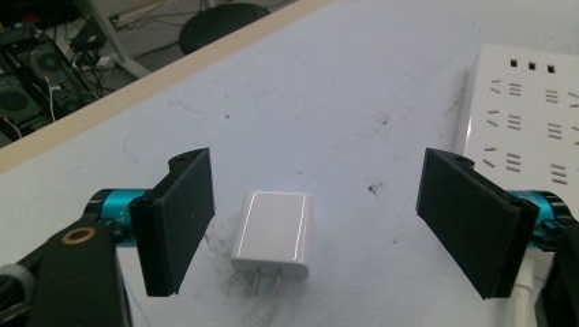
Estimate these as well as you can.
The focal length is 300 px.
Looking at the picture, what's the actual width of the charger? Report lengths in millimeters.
44

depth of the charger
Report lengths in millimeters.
179

